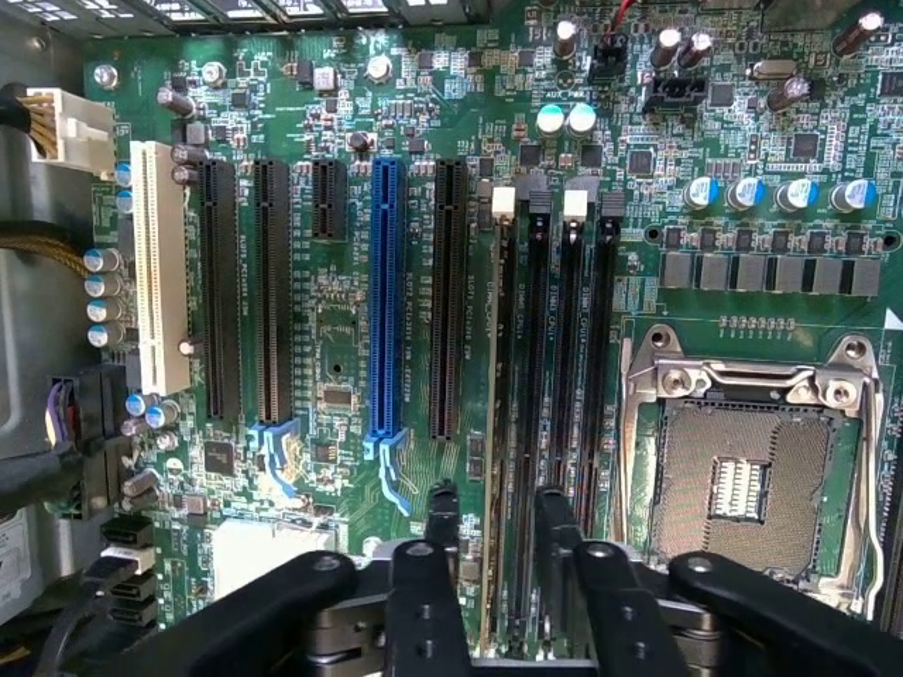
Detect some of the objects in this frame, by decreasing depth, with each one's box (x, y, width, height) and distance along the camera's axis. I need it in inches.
1. cylindrical capacitor: [87, 322, 39, 26], 7.9 in
2. cylindrical capacitor: [86, 298, 38, 25], 7.9 in
3. cylindrical capacitor: [83, 272, 40, 26], 7.8 in
4. black expansion slot: [199, 161, 42, 258], 7.3 in
5. white PCI slot: [130, 141, 60, 254], 7.2 in
6. cylindrical capacitor: [157, 86, 39, 31], 7.1 in
7. black expansion slot: [254, 159, 38, 266], 7.1 in
8. black RAM slot: [312, 159, 35, 81], 6.9 in
9. black expansion slot: [429, 159, 39, 282], 6.8 in
10. cylindrical capacitor: [536, 104, 28, 34], 6.4 in
11. cylindrical capacitor: [683, 176, 37, 34], 6.3 in
12. black expansion slot: [576, 219, 45, 318], 6.2 in
13. cylindrical capacitor: [725, 178, 40, 34], 6.2 in
14. cylindrical capacitor: [553, 20, 24, 39], 6.1 in
15. cylindrical capacitor: [775, 179, 43, 34], 6.1 in
16. cylindrical capacitor: [830, 179, 46, 34], 6.0 in
17. cylindrical capacitor: [649, 28, 32, 41], 6.0 in
18. cylindrical capacitor: [677, 32, 36, 37], 5.9 in
19. cylindrical capacitor: [832, 11, 53, 47], 5.9 in
20. cylindrical capacitor: [766, 76, 44, 35], 5.9 in

